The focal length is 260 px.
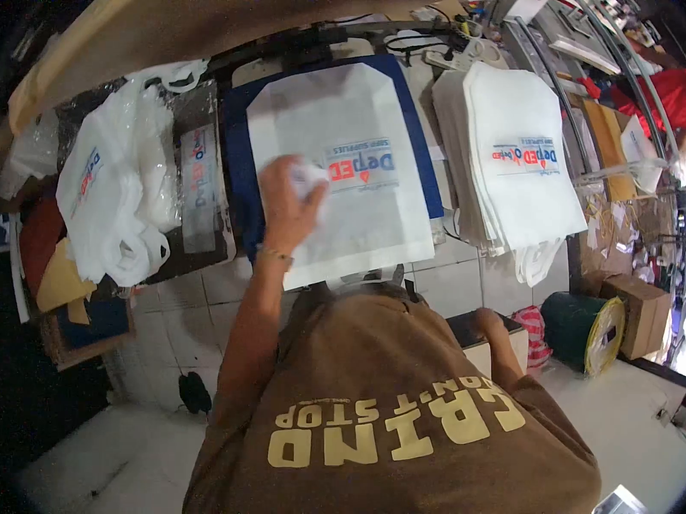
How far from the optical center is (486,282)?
1335 millimetres

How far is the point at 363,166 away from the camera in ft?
1.50

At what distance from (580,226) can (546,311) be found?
1028 millimetres

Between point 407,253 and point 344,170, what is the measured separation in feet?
0.62

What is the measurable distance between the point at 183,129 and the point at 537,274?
3.335 ft

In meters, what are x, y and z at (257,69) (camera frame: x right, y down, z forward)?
(-0.240, -0.512, 0.560)

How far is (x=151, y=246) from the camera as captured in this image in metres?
0.52

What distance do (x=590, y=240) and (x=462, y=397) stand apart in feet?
6.61

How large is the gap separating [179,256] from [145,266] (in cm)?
13.3

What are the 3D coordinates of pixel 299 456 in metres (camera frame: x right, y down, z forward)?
(-0.040, 0.173, 0.179)

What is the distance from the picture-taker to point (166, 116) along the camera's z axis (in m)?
0.53

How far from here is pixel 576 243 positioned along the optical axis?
1244mm

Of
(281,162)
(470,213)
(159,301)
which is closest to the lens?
(281,162)

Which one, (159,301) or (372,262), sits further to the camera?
(159,301)

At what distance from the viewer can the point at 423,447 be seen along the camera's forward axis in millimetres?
171

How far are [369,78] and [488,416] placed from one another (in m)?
0.57

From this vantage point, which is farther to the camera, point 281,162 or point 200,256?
point 200,256

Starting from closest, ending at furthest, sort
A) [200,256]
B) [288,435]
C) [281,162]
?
[288,435] < [281,162] < [200,256]

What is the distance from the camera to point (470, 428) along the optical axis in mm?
178

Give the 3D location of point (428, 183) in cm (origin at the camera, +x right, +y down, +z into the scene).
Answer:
(16.1, -13.8, 46.5)

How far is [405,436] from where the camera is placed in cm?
18.7

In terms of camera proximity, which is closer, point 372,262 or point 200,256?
point 372,262

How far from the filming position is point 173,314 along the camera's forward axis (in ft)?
4.29
